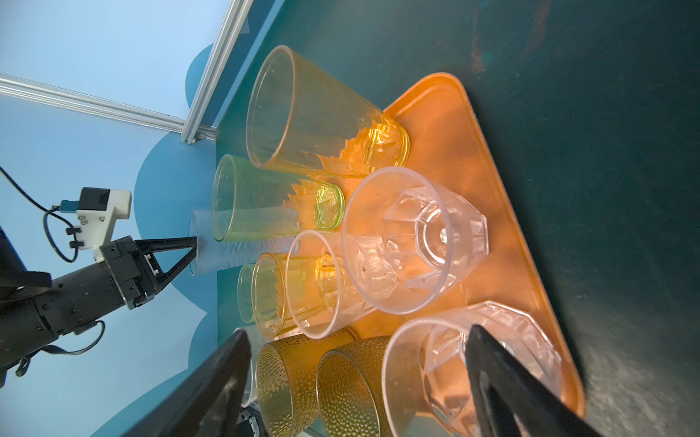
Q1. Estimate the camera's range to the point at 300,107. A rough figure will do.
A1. approximately 6in

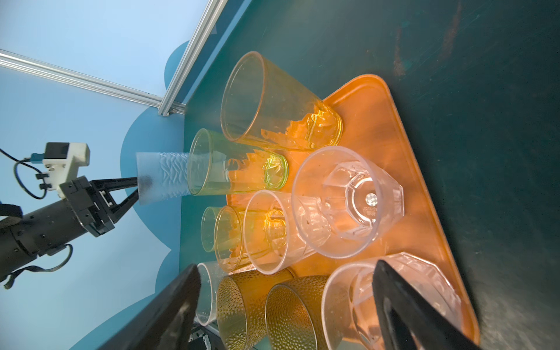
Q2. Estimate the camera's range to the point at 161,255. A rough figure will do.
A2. approximately 28in

